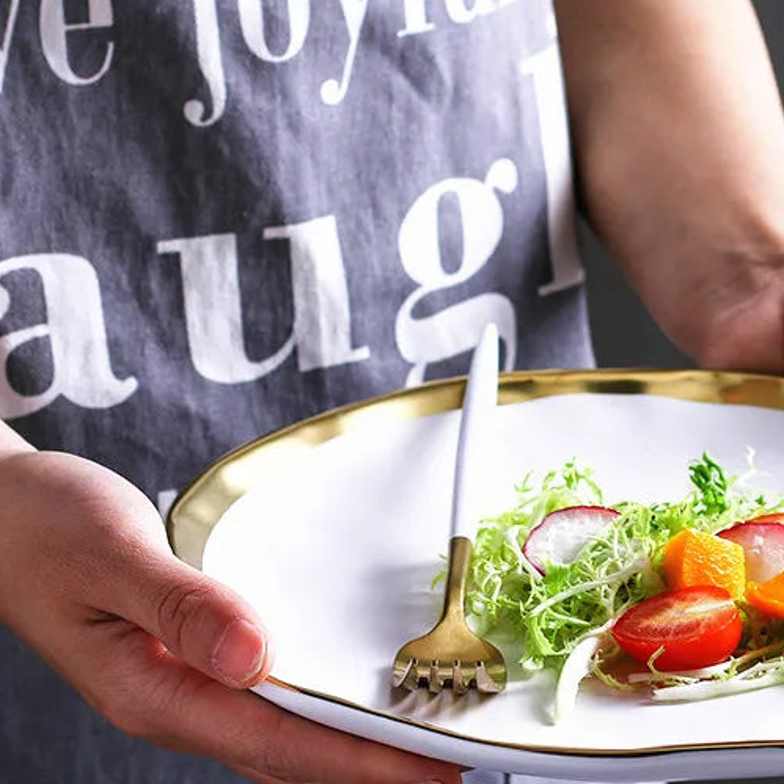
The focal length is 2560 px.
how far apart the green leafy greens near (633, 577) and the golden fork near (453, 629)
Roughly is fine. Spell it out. three inches
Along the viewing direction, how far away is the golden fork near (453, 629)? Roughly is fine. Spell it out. twenty-six inches
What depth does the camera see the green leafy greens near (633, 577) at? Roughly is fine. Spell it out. twenty-eight inches
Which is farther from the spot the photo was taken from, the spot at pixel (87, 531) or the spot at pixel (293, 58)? the spot at pixel (293, 58)
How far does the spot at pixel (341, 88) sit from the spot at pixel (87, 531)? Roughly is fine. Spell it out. eight inches
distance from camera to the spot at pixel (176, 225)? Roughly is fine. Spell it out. thirty inches
